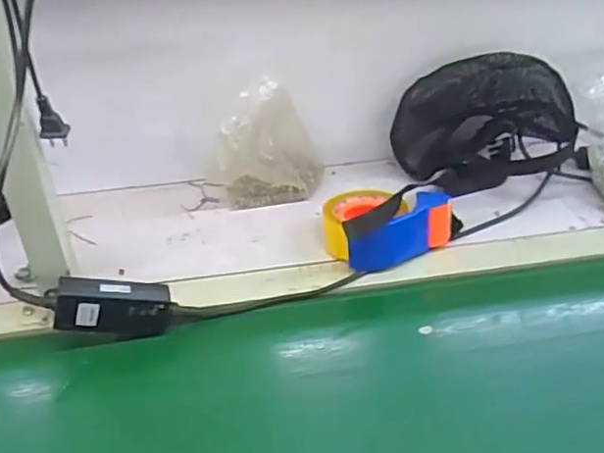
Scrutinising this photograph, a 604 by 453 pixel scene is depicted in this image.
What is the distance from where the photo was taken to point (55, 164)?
2.686ft

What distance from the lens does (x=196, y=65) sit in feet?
2.836

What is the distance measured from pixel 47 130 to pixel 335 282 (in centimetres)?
35.8

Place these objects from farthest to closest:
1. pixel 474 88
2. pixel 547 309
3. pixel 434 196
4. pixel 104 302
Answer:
pixel 474 88 > pixel 434 196 > pixel 547 309 > pixel 104 302

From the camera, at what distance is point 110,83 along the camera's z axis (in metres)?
0.808

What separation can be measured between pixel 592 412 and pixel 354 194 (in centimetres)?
36.5

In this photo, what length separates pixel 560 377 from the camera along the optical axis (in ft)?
2.071

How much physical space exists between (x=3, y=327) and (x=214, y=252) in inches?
10.22

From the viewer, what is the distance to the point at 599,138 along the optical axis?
87.5 cm

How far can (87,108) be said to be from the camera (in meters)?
0.806

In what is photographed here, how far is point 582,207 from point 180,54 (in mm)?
605

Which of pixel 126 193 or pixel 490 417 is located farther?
pixel 126 193

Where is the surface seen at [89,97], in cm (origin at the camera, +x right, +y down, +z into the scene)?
(-28.9, -17.6, 80.0)

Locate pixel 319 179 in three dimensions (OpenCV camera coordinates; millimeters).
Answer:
(25, -68, 871)

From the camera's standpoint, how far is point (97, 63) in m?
0.787

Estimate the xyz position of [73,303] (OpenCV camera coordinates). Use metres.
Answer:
(-0.235, 0.079, 0.602)

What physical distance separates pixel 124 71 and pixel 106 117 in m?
0.069

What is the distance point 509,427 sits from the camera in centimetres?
65.3

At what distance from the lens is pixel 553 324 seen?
67.2 cm

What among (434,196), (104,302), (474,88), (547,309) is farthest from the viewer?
(474,88)

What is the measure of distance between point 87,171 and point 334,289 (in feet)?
1.321

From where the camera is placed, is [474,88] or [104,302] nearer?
[104,302]
